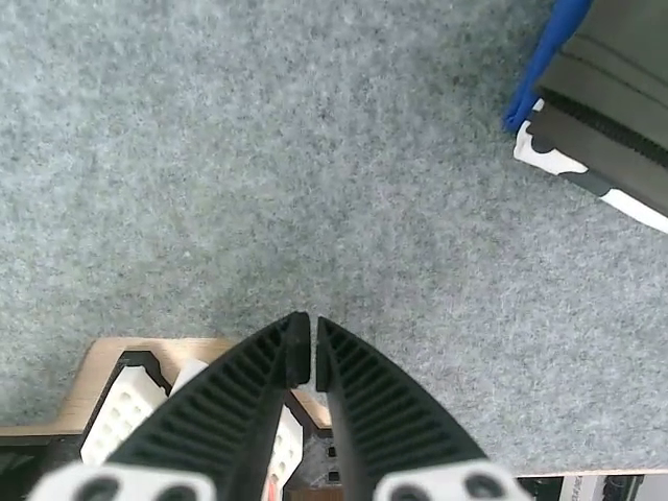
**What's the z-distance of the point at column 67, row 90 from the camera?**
19.2 cm

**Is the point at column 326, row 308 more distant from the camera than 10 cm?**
Yes

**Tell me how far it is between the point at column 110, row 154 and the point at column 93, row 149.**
0.7 cm

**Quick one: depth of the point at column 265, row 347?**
12.0 cm

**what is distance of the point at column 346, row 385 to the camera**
10.6 cm

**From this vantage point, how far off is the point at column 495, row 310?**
23.3 cm

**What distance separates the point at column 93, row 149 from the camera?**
20.1 cm

